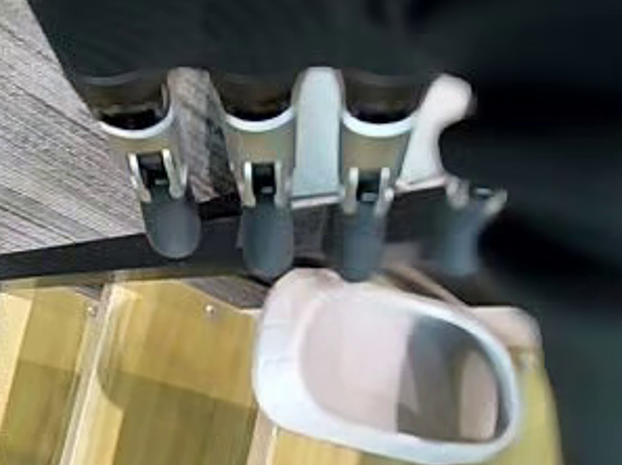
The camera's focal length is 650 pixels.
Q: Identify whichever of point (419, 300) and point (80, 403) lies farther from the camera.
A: point (80, 403)
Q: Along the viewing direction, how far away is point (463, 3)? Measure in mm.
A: approximately 56mm
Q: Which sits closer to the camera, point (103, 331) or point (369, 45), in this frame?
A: point (369, 45)
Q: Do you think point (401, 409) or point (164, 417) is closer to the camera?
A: point (401, 409)
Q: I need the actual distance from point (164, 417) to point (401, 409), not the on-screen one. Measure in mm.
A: approximately 179mm
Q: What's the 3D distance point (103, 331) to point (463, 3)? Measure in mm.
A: approximately 376mm
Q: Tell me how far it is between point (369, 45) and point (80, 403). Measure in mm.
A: approximately 373mm
